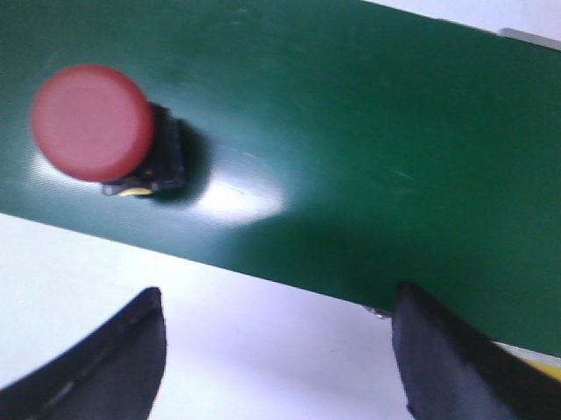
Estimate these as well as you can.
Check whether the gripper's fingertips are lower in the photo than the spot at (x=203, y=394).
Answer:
No.
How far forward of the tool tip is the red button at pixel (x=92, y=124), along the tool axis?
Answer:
I'd say 3.4 centimetres.
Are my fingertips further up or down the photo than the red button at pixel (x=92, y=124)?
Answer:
The fingertips are further down in the photo.
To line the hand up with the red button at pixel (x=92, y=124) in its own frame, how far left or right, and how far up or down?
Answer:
The gripper should go 6.0 centimetres left and 4.6 centimetres up.
